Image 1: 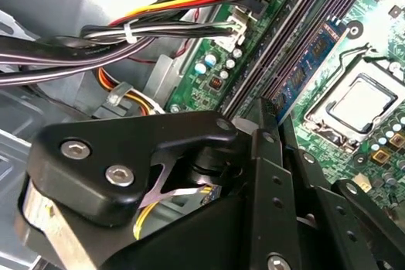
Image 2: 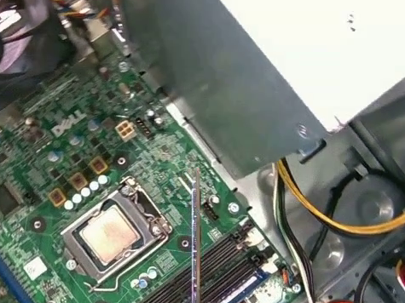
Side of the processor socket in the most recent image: left.
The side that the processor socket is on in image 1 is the right.
